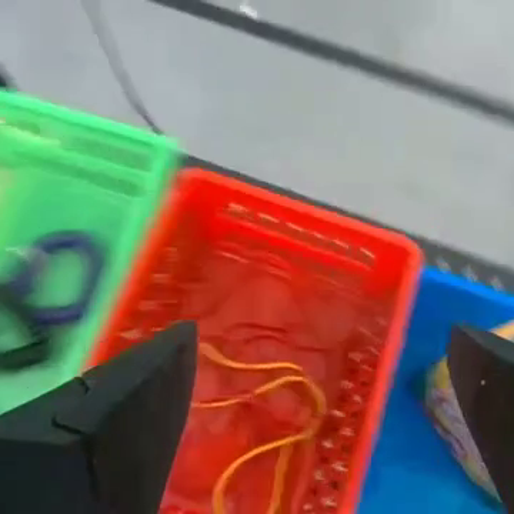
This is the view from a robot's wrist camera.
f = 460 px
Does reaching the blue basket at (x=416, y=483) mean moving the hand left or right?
right

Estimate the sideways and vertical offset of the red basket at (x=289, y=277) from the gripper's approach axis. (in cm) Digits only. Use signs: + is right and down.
-1.0, 3.8

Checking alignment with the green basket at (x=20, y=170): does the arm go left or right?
left

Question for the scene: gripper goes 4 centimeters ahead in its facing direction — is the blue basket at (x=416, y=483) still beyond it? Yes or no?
Yes.

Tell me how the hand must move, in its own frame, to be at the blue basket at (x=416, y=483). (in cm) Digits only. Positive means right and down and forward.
5.2, 12.4, 7.4

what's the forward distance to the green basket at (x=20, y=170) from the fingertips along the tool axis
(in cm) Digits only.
15.6

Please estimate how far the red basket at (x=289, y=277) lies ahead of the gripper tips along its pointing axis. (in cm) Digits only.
12.7

